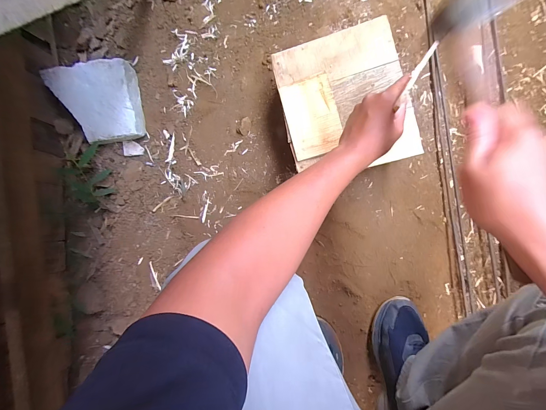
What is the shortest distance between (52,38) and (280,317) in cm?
93.8

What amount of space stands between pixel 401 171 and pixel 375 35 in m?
0.283

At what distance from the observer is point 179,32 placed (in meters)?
0.691

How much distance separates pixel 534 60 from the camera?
2.136ft

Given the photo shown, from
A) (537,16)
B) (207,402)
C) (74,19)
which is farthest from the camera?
(74,19)

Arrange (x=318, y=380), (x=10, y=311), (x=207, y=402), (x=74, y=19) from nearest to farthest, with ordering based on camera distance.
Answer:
1. (x=207, y=402)
2. (x=318, y=380)
3. (x=10, y=311)
4. (x=74, y=19)

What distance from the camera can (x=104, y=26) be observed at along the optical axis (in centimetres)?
73.5

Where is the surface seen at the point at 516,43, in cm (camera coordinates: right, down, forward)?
(61.2, -40.7, 65.1)

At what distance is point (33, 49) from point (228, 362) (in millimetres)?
899

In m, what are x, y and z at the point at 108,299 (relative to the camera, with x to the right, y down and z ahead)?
(-0.466, 0.266, 0.732)

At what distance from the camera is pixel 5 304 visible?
459 millimetres

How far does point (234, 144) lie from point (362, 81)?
0.329 meters

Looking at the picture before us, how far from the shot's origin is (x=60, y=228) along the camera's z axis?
0.694 m

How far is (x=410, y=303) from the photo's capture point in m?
0.541

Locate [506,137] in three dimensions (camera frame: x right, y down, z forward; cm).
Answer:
(19.8, -5.7, 22.0)

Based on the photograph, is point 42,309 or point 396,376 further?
point 42,309

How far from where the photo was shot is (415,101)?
0.613m

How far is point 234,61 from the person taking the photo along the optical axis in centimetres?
66.7

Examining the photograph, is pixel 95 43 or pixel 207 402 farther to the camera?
pixel 95 43

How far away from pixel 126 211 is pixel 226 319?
640 millimetres

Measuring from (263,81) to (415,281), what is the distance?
588mm

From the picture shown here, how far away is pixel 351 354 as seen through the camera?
0.572 m

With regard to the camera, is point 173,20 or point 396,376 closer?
point 396,376
